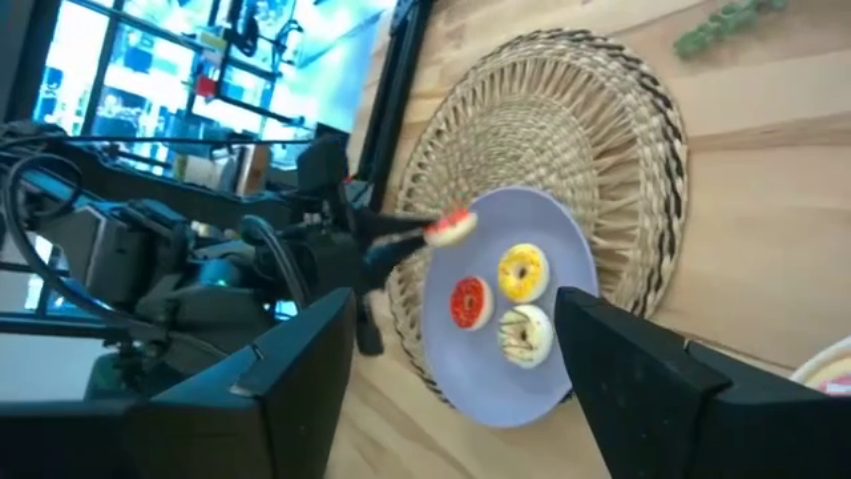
With the gripper as reference, the donut near (x=524, y=266) sits to the right.
The donut near (x=524, y=266) lies at roughly 35.6 cm from the camera.
